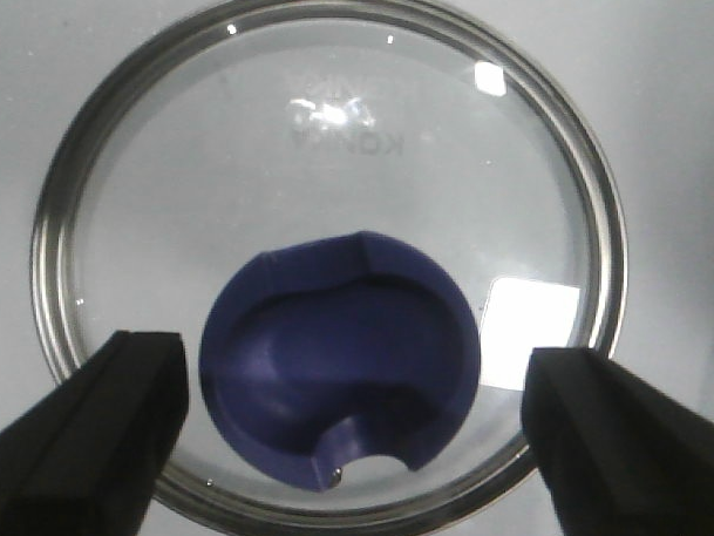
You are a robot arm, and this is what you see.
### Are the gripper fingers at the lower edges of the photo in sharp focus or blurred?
They are blurred.

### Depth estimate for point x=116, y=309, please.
7.1 in

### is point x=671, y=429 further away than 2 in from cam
yes

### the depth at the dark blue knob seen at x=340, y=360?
4.8 in

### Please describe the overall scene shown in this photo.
A round, transparent lid with a shiny metal rim and a dark blue knob rests on a pale grey surface. Two dark, blurred gripper fingers enter from the lower left and lower right, on either side of the knob. Bright reflections appear on the clear, glass-like part of the lid.

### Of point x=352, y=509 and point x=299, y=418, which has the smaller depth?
point x=299, y=418

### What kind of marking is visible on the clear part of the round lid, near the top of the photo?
Faint lettering.

